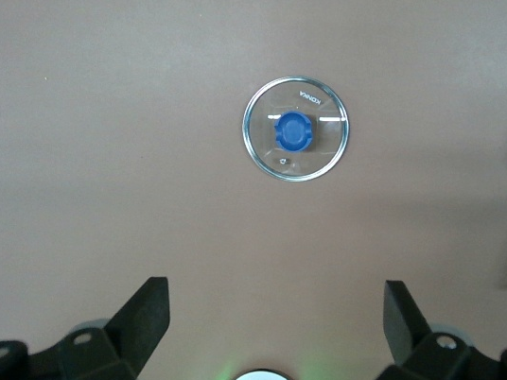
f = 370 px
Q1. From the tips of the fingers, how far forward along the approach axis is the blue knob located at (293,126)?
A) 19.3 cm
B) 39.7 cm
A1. B

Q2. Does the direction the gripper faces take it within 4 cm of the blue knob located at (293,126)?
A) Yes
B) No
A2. B

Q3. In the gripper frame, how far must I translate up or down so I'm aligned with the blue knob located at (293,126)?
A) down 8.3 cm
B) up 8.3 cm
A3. B

